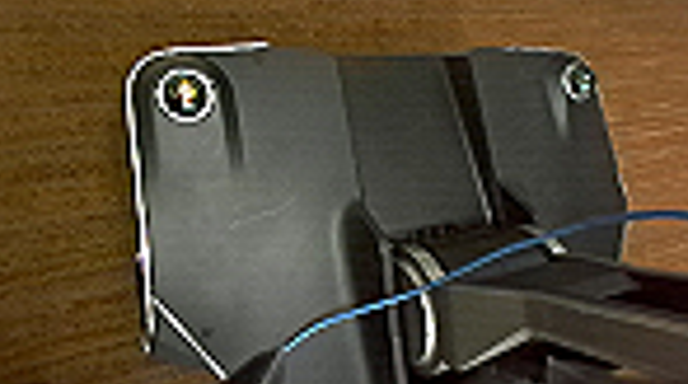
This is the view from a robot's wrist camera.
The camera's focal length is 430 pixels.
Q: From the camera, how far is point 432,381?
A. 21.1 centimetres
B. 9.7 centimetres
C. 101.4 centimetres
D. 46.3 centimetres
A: D
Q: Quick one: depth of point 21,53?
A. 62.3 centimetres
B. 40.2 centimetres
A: A
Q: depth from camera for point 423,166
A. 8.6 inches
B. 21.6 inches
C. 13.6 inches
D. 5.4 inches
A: B
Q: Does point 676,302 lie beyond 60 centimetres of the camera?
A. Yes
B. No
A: B
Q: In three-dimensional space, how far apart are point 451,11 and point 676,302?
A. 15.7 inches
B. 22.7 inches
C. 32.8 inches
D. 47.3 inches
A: B
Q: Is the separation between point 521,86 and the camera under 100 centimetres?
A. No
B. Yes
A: B
